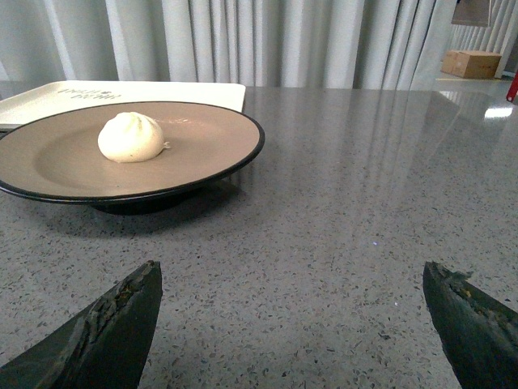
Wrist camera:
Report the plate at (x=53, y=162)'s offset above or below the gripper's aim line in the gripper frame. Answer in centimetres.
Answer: down 3.7
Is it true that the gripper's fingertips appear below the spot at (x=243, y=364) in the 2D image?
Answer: no
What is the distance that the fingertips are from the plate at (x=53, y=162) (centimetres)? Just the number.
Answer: 24.9
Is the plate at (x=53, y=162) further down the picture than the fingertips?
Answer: no
